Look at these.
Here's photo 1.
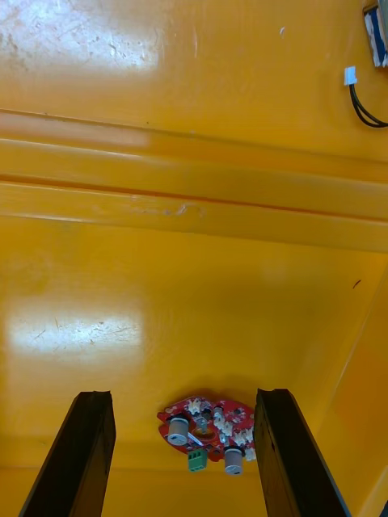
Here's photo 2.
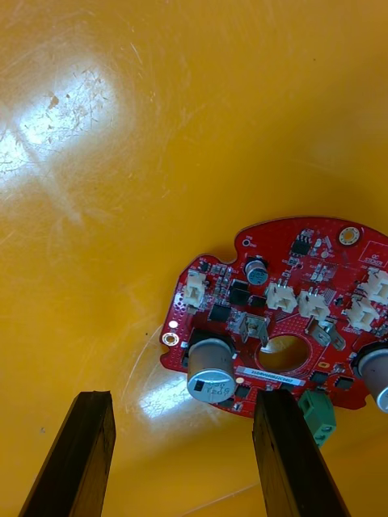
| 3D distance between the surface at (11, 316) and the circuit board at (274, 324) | 3.9 inches. |
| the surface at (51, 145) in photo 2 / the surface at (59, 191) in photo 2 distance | 0.6 inches. |
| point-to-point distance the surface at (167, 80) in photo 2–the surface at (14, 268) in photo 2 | 3.3 inches. |
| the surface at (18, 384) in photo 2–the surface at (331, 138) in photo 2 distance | 5.9 inches. |
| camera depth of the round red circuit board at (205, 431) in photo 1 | 10.8 inches. |
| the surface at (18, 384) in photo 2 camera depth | 5.1 inches. |
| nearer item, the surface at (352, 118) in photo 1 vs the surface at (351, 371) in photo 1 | The surface at (352, 118) in photo 1. |
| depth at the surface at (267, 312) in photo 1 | 9.3 inches. |
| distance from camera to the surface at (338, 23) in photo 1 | 6.4 inches. |
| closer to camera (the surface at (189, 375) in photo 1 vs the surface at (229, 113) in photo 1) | The surface at (229, 113) in photo 1. |
